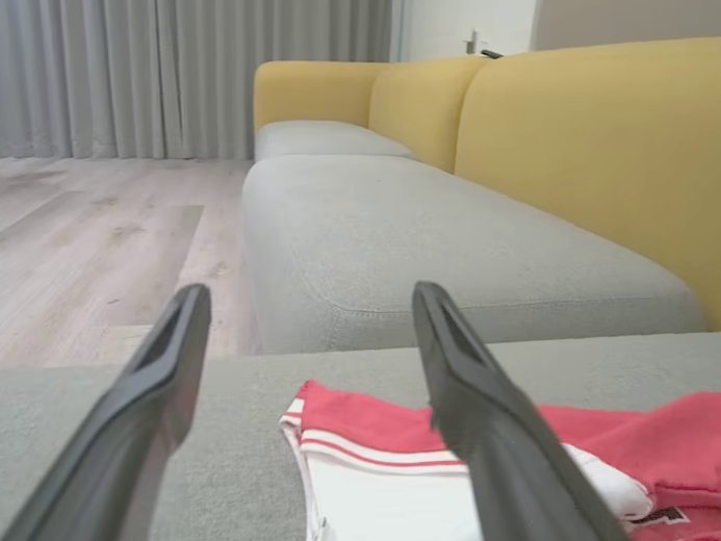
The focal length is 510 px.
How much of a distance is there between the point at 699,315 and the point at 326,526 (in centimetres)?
68.8

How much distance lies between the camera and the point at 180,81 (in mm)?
3253

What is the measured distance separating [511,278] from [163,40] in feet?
10.687

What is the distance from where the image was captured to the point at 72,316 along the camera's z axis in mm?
1174

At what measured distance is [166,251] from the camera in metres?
1.657

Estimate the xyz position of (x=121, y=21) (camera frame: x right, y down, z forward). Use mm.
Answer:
(-1527, -1599, 3051)

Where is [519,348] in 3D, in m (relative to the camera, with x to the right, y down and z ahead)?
(0.132, 0.065, 0.445)

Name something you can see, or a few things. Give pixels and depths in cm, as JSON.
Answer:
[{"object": "yellow backrest", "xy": [683, 175], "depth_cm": 80.3}]

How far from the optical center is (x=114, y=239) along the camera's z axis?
1.723 meters

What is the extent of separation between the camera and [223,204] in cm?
226.4

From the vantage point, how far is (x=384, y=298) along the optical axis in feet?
1.965

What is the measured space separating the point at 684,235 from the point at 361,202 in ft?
1.633

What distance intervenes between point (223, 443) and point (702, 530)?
240 millimetres

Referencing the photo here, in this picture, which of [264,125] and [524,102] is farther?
[264,125]

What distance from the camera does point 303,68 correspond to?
2.675 metres

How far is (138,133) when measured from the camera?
10.824 feet

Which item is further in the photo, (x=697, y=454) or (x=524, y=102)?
(x=524, y=102)

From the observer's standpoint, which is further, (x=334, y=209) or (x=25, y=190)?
(x=25, y=190)
